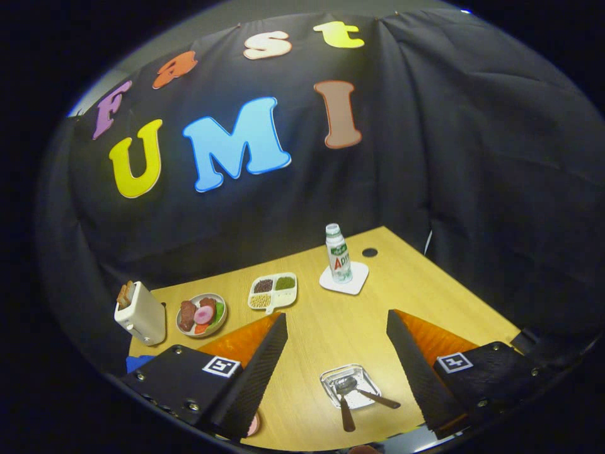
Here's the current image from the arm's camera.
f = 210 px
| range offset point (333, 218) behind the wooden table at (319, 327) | 0.381 metres |
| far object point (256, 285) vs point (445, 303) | point (256, 285) |
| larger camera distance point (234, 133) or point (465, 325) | point (234, 133) |
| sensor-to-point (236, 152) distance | 0.667 metres |
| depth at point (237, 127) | 0.630 metres |
